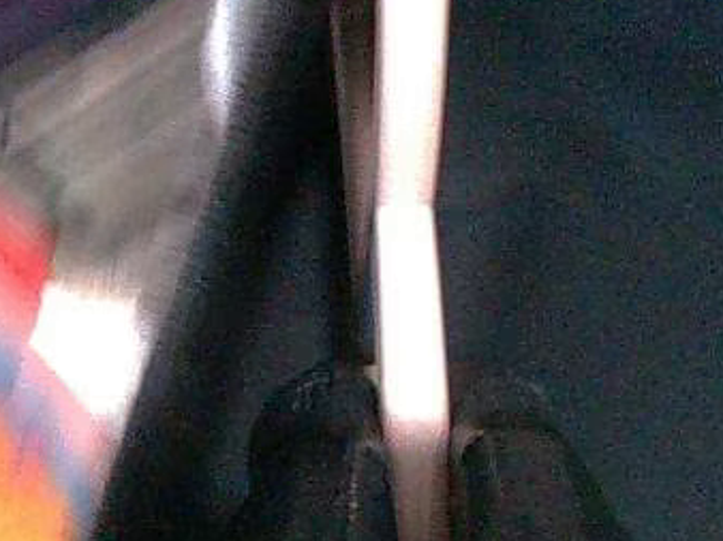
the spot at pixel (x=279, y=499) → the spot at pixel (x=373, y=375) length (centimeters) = 1.9
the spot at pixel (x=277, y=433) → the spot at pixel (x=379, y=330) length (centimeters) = 1.5
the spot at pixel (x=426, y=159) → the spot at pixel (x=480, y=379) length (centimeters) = 2.5
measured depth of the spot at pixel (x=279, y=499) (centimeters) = 6.8
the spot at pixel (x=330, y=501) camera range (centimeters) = 6.7
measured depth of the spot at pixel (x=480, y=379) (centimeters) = 8.1
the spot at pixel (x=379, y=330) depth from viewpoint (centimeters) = 8.5
